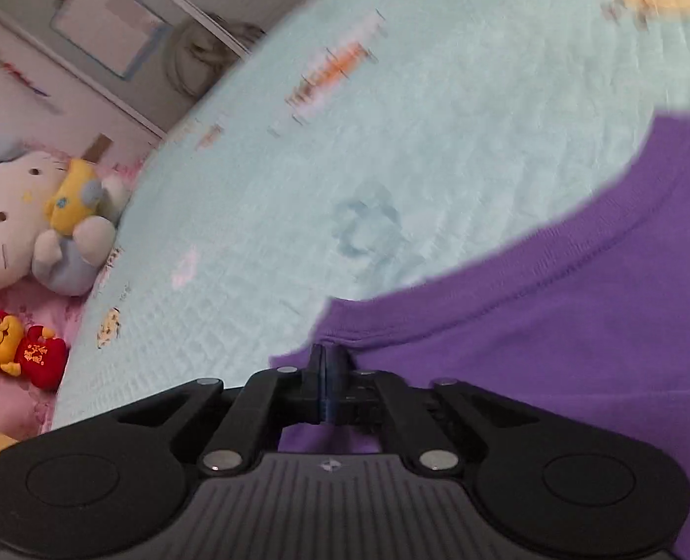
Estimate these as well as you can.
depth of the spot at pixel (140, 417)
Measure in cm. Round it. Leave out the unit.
7
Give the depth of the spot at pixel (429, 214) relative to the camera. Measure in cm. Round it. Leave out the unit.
17
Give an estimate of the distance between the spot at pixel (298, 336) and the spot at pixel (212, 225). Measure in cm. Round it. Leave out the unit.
21
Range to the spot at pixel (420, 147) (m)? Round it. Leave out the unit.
0.19
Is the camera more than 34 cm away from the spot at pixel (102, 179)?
yes
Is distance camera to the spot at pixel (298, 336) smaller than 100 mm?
no
